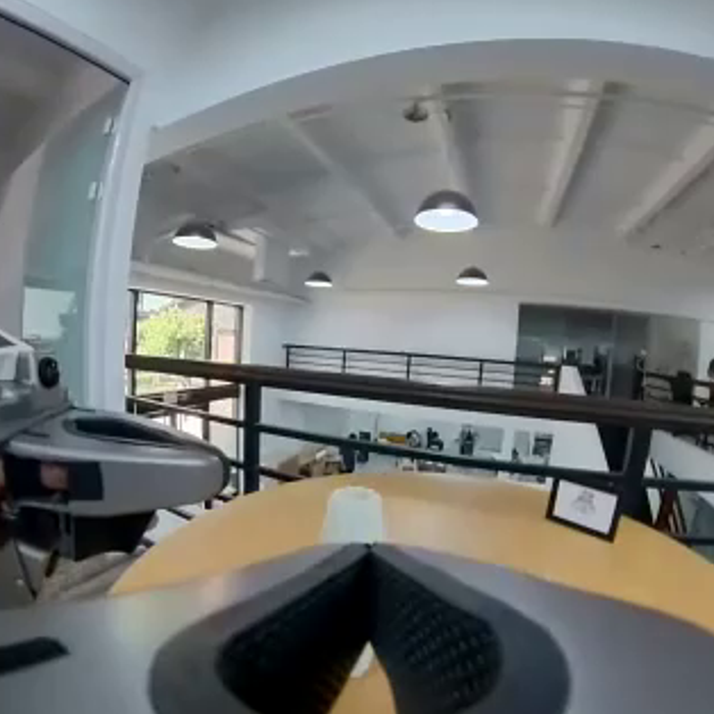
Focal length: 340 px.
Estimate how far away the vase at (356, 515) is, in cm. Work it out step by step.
Actual size ≈ 4.6 cm
Endpoints: (326, 515), (383, 515)
Size in pixels = 383 - 326 = 57 px
Depth = focal length * actual size / size in pixels = 340 * 4.6 / 57 = 27.4 cm
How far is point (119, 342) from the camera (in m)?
1.193
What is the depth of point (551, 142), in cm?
278.1
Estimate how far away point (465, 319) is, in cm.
513.7
